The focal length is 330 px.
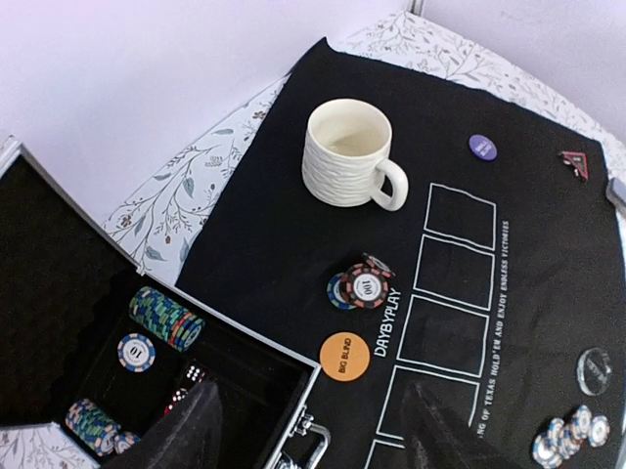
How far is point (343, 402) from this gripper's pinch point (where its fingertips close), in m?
0.23

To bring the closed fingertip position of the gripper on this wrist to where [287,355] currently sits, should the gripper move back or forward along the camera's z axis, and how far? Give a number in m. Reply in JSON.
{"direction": "forward", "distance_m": 0.189}

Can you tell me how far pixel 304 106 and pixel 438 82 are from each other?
245mm

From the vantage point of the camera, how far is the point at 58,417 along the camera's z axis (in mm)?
229

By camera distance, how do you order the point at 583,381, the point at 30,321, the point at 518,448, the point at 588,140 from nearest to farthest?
the point at 30,321 < the point at 518,448 < the point at 583,381 < the point at 588,140

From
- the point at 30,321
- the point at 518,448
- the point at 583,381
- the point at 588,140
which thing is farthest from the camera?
the point at 588,140

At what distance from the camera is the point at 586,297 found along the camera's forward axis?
33.0 cm

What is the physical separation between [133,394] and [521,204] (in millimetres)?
521

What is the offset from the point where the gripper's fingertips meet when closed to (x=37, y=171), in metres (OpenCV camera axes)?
(-0.164, -0.087, 0.058)

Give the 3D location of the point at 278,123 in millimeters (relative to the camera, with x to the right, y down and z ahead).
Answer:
(-45, -149, 448)

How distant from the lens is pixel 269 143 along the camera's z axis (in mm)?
431

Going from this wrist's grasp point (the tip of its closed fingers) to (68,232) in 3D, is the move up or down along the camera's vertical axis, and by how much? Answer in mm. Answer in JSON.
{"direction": "up", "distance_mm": 50}

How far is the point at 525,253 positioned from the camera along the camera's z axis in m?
0.36

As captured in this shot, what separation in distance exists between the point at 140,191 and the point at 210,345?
0.741 feet

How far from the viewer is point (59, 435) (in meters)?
0.25

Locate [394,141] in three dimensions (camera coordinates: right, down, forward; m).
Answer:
(0.116, -0.122, 0.437)

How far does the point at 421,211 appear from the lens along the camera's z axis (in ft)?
1.27

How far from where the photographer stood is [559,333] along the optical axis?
0.31 m

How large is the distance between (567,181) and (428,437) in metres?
0.53

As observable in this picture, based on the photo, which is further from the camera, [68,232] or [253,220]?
[253,220]

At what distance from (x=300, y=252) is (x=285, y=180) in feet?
0.32

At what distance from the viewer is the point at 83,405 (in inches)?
9.49

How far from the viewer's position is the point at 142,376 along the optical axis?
0.28 metres

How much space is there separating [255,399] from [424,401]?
23.8 cm

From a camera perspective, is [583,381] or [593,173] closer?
[583,381]

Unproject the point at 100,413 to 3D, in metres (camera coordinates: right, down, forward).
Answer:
(-0.203, 0.178, 0.244)

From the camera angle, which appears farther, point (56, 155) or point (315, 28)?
point (315, 28)
